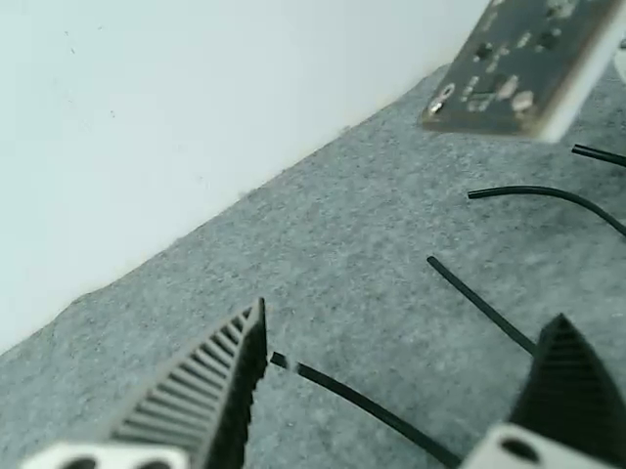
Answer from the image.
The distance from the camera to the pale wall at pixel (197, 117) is 15.4 in.
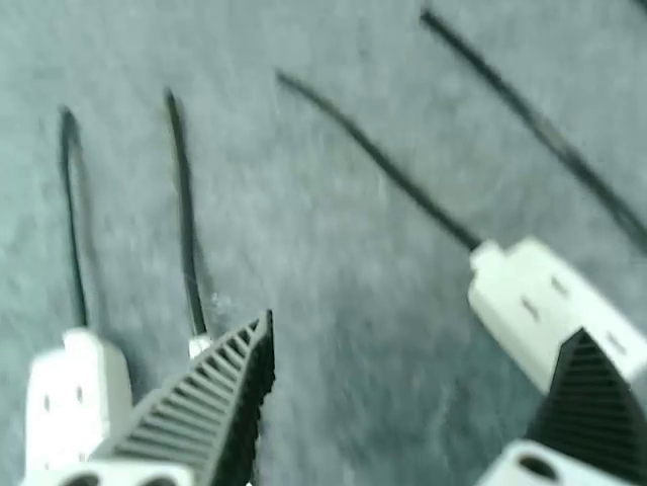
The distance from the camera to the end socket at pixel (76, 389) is 5.7 in.
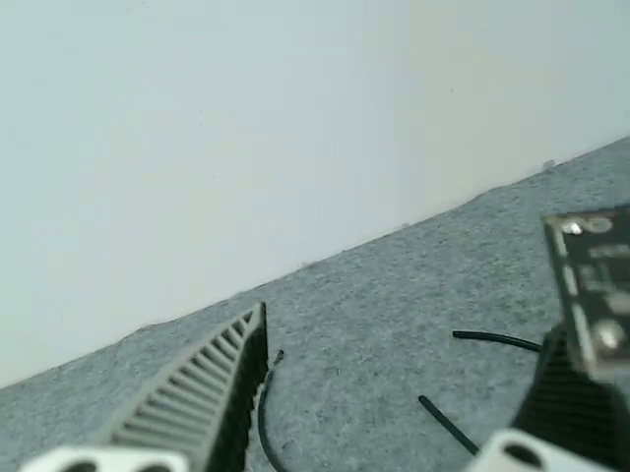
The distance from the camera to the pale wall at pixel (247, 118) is 16.7 in.
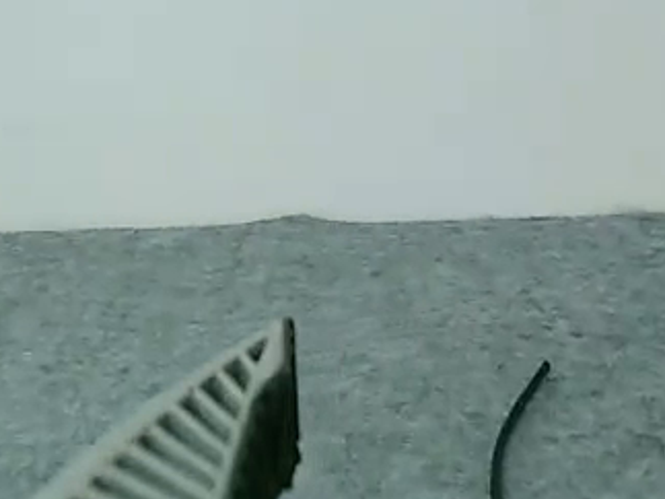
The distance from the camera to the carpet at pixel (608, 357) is 15.2 in.
